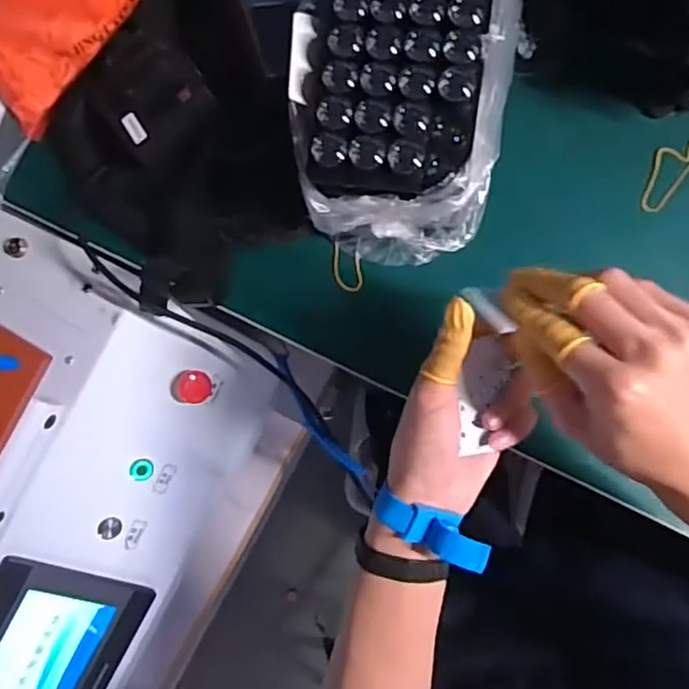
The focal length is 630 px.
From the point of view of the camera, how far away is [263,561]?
1.060 m

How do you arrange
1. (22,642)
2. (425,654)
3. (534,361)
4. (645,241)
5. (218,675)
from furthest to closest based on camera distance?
1. (218,675)
2. (22,642)
3. (645,241)
4. (425,654)
5. (534,361)

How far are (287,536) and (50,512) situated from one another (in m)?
0.602

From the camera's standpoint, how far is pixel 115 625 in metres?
0.558

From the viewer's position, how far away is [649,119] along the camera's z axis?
48.0 cm

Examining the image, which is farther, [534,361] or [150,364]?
[150,364]

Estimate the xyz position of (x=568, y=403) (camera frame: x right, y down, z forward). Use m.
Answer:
(0.116, 0.031, 0.337)

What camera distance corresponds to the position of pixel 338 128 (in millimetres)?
391

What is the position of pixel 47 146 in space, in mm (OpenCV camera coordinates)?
(-247, -164, 513)

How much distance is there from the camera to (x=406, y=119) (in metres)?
0.392

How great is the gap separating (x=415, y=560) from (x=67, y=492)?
305mm

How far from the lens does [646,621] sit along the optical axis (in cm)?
53.2

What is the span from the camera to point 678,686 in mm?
516

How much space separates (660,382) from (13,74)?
0.500 meters

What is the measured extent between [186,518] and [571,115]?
1.550 feet

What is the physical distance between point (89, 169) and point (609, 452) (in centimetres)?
42.5

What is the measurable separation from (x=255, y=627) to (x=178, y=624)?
17.25 inches

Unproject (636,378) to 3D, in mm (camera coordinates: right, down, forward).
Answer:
(137, 17, 307)

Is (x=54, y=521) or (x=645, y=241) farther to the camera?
(x=54, y=521)

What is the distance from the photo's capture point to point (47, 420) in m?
0.495

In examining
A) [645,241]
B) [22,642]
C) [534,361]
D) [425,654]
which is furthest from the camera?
[22,642]

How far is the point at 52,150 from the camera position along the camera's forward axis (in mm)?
510

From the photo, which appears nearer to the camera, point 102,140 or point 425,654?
point 425,654
